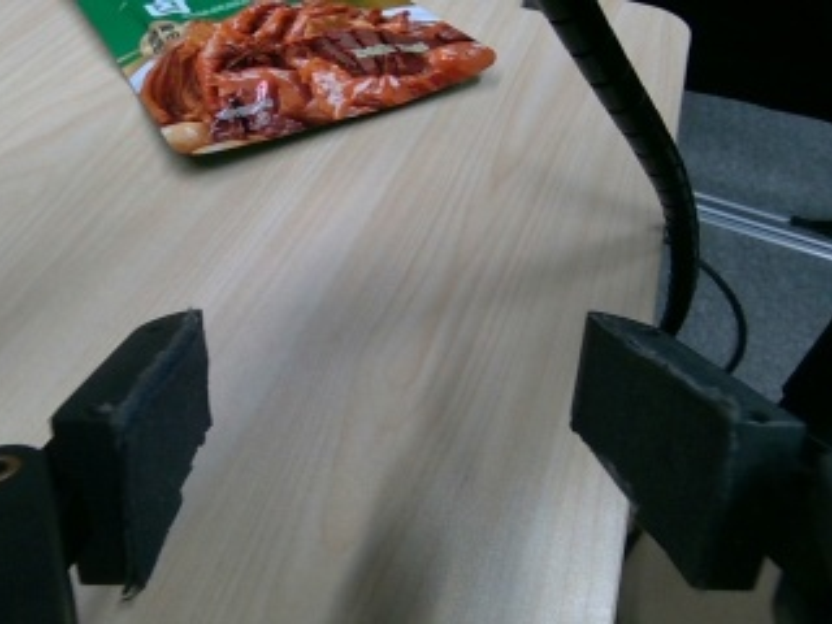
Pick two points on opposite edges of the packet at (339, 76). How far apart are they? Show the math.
Physical span ~ 16.1 cm
Opposite edges: (128, 76), (471, 76)
Span in pixels = 471 - 128 = 343 px
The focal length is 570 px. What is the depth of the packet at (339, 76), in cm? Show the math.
Distance from the camera = focal length * physical span / span in pixels = 570 * 16.1 / 343 = 26.8 cm
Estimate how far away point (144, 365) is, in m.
0.080
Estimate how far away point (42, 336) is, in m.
0.177
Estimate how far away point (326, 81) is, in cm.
25.2
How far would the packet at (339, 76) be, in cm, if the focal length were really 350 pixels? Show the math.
Distance from the camera = focal length * physical span / span in pixels = 350 * 16.1 / 343 = 16.4 cm
